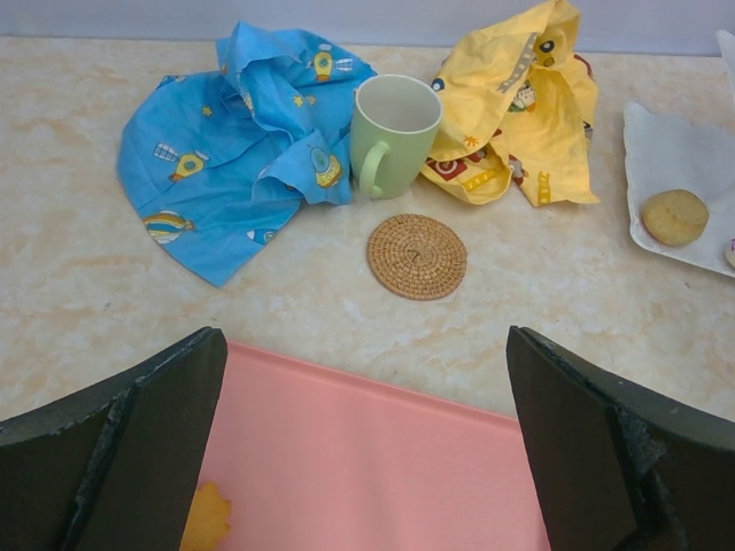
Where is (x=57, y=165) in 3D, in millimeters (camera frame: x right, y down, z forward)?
(-306, -108, 484)

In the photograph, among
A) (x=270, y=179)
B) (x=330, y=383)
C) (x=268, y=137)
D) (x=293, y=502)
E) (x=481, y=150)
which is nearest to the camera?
(x=293, y=502)

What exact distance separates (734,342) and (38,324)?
63.8cm

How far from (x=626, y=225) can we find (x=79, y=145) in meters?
0.59

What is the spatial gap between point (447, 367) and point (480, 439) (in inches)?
2.54

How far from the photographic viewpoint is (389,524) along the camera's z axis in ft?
1.16

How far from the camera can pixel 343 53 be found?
23.09 inches

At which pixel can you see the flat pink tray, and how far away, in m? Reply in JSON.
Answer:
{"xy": [386, 460], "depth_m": 0.377}

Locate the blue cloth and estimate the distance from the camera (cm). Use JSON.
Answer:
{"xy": [215, 172], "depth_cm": 48.5}

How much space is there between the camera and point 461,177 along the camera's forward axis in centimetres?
54.1

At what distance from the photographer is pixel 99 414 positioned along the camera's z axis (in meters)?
0.08

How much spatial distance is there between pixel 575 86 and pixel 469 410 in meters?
0.48

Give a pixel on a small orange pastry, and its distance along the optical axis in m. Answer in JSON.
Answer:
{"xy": [204, 522], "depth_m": 0.324}

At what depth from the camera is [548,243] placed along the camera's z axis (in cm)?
52.2

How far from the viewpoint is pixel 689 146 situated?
628mm

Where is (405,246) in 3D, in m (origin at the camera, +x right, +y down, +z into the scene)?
(0.038, -0.029, 0.488)

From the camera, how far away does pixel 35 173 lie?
18.66 inches

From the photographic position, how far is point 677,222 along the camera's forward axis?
516 millimetres

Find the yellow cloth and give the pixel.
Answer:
(525, 103)

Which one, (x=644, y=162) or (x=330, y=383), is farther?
(x=644, y=162)

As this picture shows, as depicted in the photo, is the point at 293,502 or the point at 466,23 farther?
the point at 466,23
